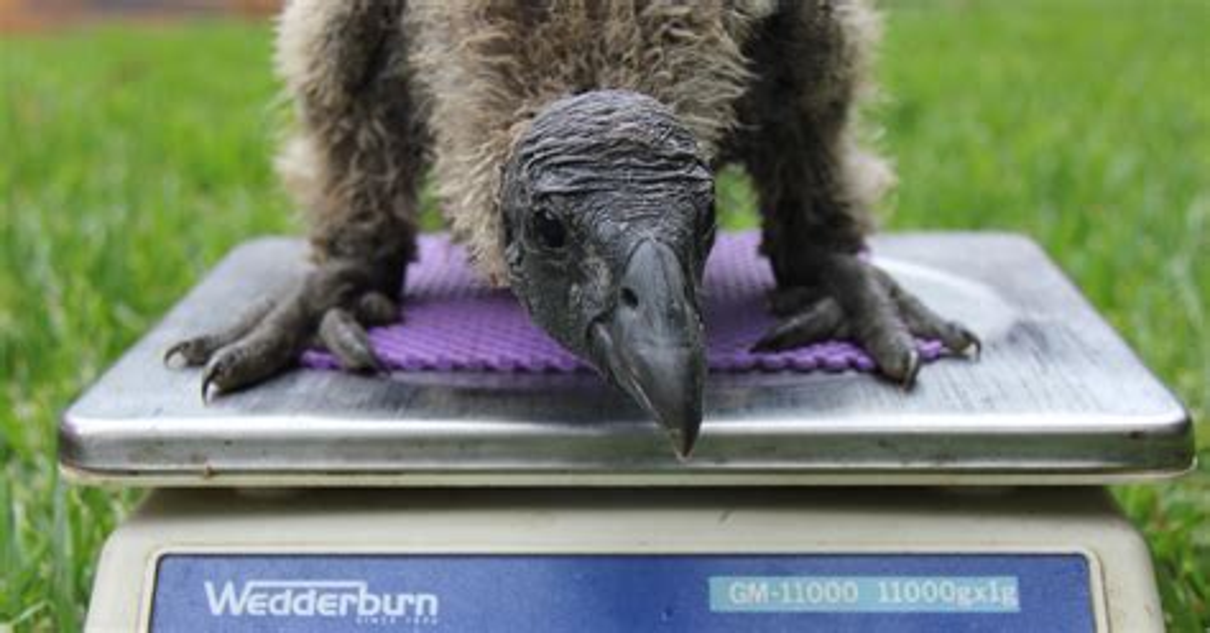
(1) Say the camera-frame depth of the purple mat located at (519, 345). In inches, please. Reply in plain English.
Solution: Measured from the camera, the purple mat located at (519, 345) is 20.2 inches away.
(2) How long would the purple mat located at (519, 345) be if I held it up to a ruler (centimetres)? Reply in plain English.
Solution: The estimate for the length of the purple mat located at (519, 345) is 14.5 centimetres.
